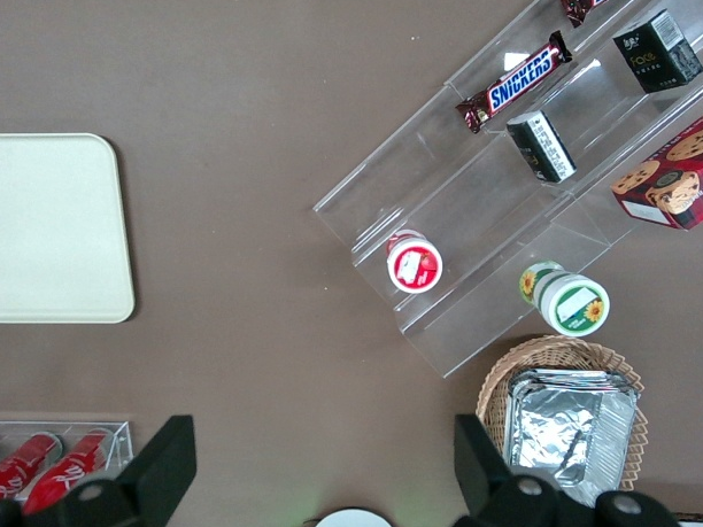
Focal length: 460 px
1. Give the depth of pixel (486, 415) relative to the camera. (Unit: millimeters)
Estimated at 640 millimeters.
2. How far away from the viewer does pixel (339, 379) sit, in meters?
Estimated at 0.67 meters.
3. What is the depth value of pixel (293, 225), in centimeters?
I'd say 61 centimeters.
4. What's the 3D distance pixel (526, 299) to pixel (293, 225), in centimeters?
Approximately 31 centimeters.
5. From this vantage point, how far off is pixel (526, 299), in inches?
Pixel (526, 299) sits about 18 inches away.
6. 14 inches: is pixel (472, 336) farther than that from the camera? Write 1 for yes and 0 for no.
1
